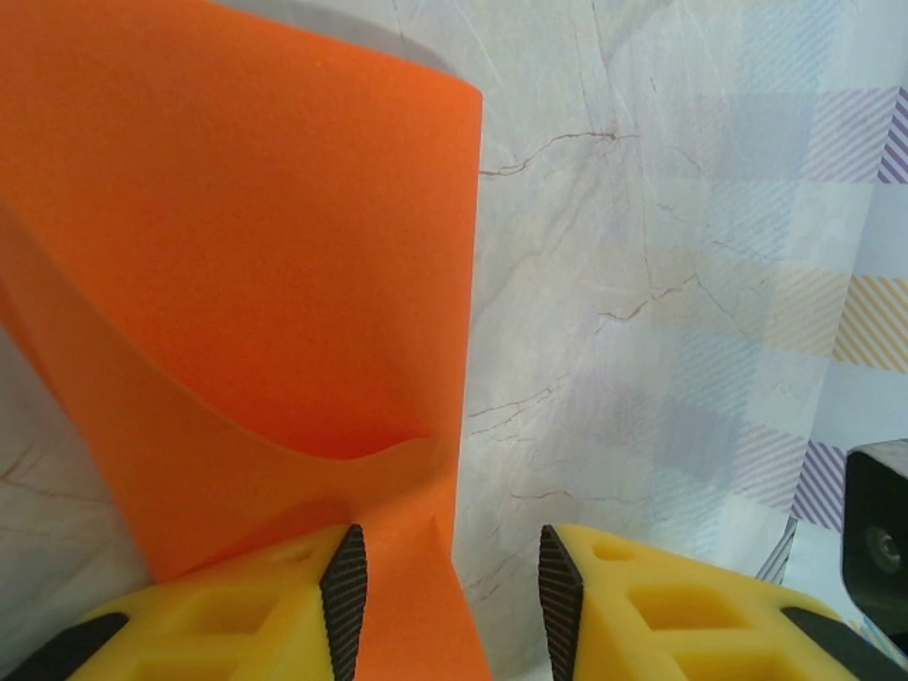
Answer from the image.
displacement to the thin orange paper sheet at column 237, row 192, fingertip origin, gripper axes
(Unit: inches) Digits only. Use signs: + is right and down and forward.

(-1.0, -2.3, 0.0)

